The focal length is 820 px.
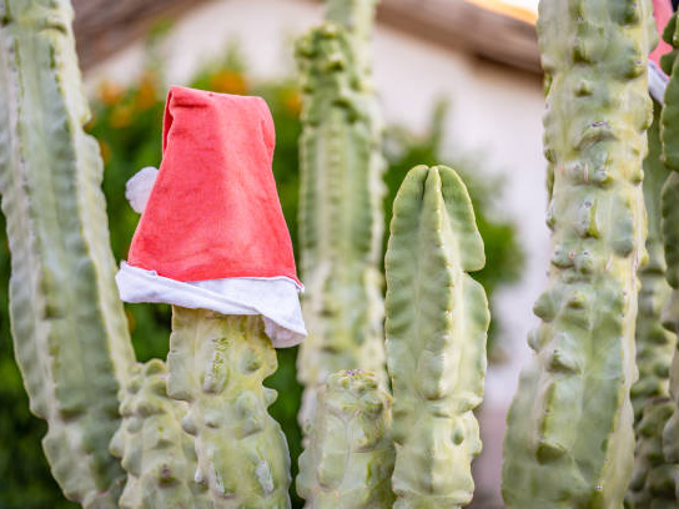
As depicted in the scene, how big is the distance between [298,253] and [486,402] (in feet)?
5.05

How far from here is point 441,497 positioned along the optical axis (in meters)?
0.57

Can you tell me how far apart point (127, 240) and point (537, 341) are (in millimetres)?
1275

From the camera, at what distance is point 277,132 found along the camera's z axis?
188 centimetres

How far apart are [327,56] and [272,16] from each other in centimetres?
222

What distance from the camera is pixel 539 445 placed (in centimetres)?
58

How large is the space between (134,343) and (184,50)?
169 cm

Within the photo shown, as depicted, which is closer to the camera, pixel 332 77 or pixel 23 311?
pixel 23 311

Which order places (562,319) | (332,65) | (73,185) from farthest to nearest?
(332,65)
(73,185)
(562,319)

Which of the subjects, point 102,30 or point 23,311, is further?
point 102,30

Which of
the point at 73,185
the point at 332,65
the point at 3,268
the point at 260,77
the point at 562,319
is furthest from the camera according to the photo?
the point at 260,77

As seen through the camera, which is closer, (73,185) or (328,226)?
(73,185)

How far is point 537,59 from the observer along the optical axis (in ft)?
10.4

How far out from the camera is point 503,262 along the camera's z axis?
2.02 m

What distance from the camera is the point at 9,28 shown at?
30.8 inches

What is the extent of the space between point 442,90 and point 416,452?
2.77 m

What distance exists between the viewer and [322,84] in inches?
39.9

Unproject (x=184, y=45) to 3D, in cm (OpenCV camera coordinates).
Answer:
(-59, -79, 308)

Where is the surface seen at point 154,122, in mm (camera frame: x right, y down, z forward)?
(-424, -301, 1865)

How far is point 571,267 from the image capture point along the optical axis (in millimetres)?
595

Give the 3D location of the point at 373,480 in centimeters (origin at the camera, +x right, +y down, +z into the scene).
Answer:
(3, 17, 60)

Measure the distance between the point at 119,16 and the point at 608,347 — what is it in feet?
8.17

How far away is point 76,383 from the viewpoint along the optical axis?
0.75 metres
